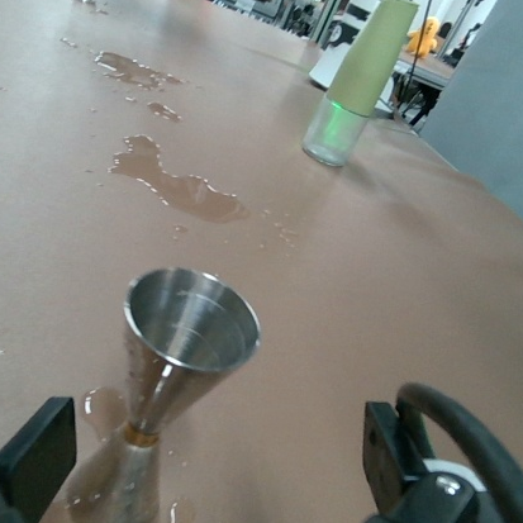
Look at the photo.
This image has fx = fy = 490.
Could you tell me the side and height adjustment to line the gripper up with the small metal funnel located at x=191, y=329? left: 1.2 cm / up: 2.7 cm
How much reach is still needed along the approach axis to get level with the small metal funnel located at x=191, y=329? 2.2 cm
